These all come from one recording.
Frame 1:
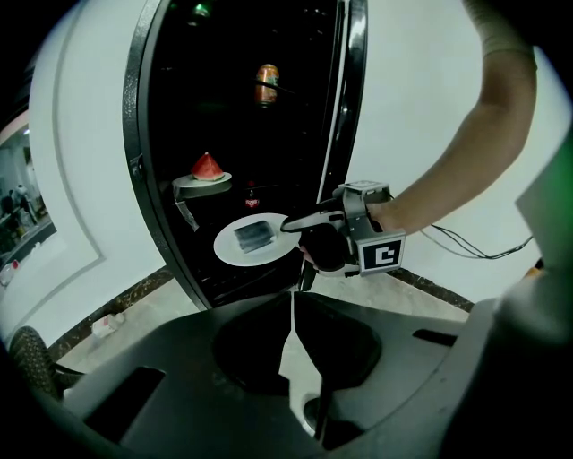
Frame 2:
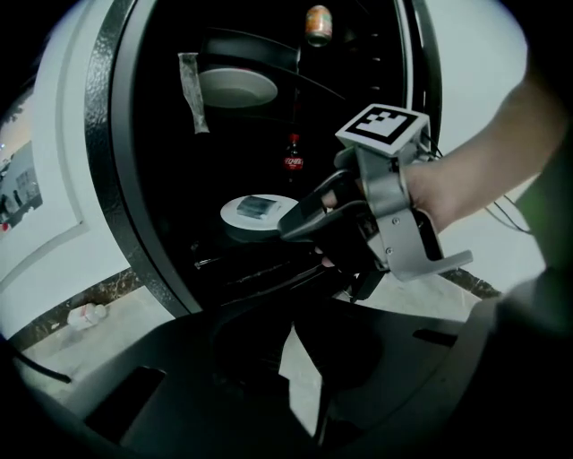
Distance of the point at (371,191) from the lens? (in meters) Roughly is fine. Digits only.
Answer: 0.08
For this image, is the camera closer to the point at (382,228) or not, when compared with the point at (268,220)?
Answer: Yes
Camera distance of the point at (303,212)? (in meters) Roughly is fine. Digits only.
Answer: 0.13
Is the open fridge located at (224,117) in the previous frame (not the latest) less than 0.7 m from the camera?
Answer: Yes
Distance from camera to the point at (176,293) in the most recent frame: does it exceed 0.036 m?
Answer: Yes
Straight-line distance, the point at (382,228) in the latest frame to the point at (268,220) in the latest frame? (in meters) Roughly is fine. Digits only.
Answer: 0.15
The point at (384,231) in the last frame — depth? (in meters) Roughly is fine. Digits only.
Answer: 0.08
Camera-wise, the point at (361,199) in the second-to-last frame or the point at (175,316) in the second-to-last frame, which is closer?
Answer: point at (361,199) in the second-to-last frame
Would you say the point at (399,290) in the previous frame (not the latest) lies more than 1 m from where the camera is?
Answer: No
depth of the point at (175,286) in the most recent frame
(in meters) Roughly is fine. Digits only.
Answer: 0.08
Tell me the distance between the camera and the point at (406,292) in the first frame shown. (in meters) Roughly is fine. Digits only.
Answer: 0.58
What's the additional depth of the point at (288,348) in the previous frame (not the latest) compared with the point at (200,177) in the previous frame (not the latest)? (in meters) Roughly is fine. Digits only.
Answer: 0.11
